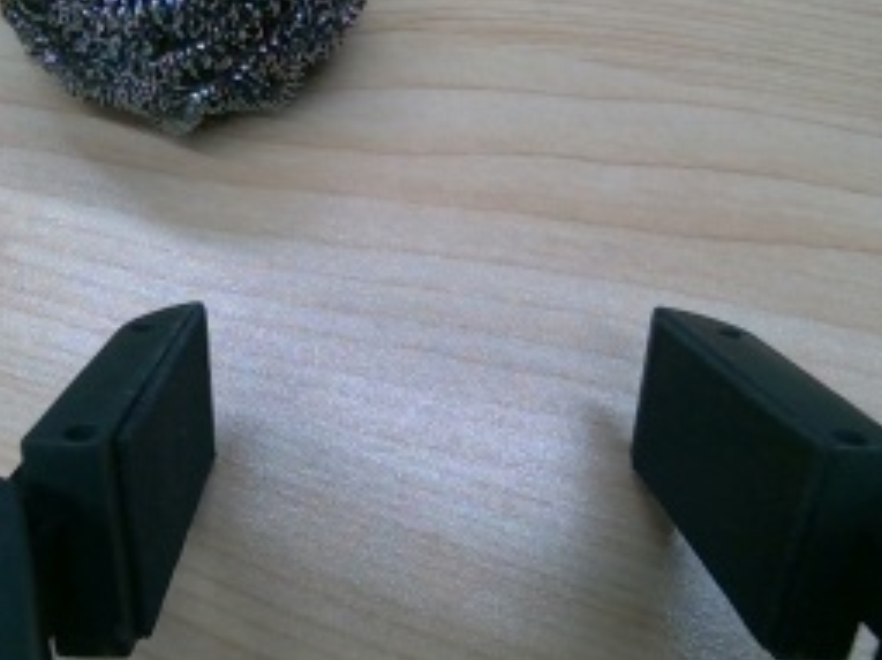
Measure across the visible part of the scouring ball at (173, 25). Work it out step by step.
Physical span ≈ 5.6 cm
Edge pixels: (12, 25), (347, 25)
Span in pixels = 347 − 12 = 335 px
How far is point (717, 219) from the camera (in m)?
0.130
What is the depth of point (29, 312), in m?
0.120
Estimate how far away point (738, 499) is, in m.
0.074
